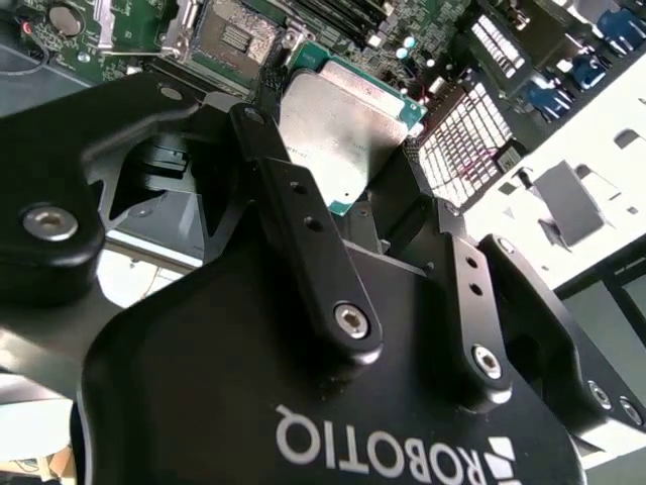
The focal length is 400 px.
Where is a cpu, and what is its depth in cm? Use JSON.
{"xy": [337, 122], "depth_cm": 14.5}
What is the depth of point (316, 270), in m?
0.074
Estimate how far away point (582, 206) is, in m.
0.297
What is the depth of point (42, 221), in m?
0.062
